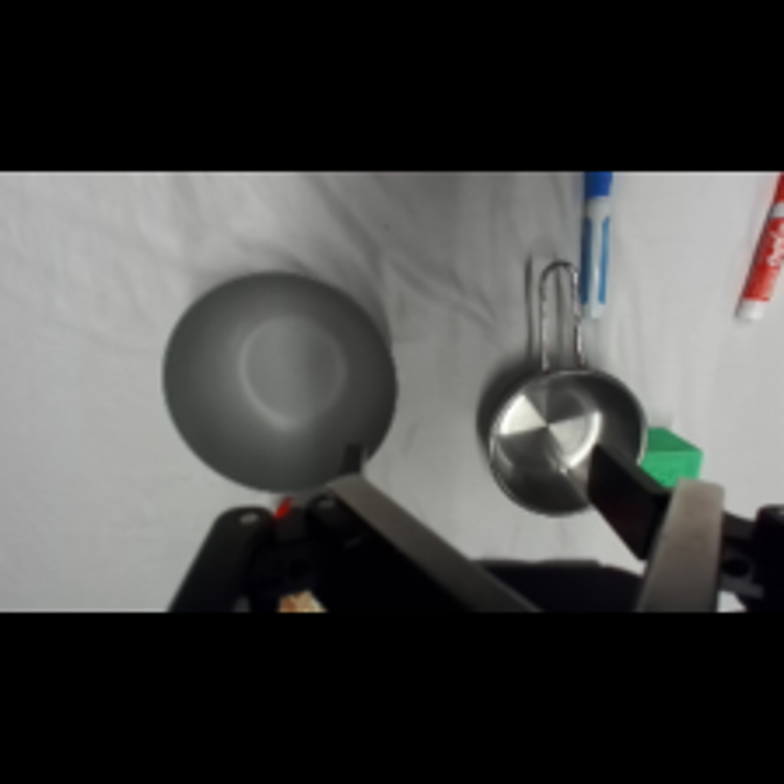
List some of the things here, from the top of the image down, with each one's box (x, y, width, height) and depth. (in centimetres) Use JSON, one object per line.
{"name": "blue marker", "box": [581, 172, 31, 146], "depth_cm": 34.0}
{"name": "small metal pan", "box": [490, 262, 158, 256], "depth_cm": 39.8}
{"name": "gray bowl", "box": [164, 273, 235, 221], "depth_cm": 37.3}
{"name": "green block", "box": [644, 427, 60, 63], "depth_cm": 37.0}

